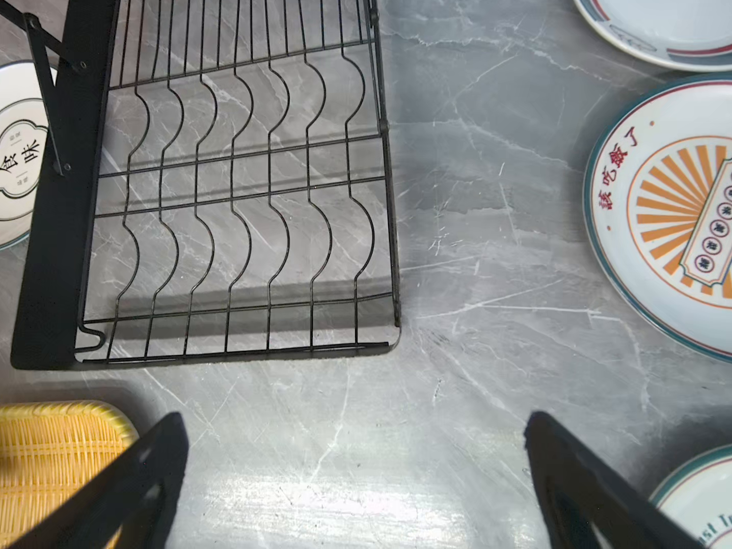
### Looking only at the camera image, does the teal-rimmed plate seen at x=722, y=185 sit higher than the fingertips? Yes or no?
yes

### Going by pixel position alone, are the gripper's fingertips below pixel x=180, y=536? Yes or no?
no

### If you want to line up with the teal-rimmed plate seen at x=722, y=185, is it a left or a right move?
right

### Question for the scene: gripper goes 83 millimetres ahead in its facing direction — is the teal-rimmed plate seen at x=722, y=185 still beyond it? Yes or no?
yes

